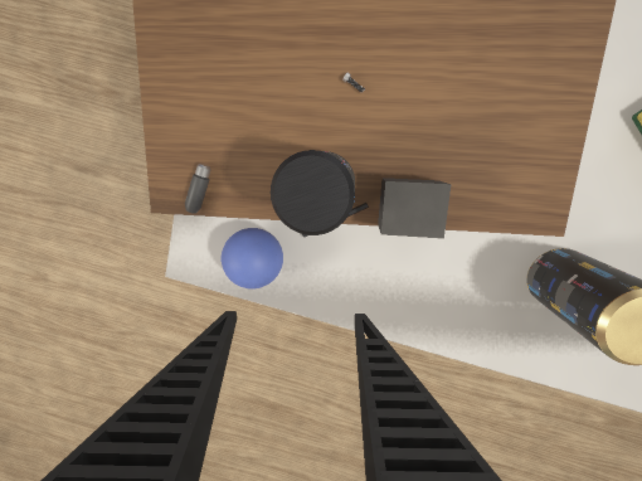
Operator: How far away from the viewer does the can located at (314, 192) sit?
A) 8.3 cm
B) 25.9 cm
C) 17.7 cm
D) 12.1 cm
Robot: B
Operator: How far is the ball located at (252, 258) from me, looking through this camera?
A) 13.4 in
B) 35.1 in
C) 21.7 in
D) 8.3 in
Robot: A
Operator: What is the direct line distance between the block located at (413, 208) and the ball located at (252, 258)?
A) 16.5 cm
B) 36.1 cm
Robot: A
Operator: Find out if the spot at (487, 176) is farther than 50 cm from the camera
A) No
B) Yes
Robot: A
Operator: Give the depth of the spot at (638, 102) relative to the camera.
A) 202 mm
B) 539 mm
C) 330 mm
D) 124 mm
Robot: C
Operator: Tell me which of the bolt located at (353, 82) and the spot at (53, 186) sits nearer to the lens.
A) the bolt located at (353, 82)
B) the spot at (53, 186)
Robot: A
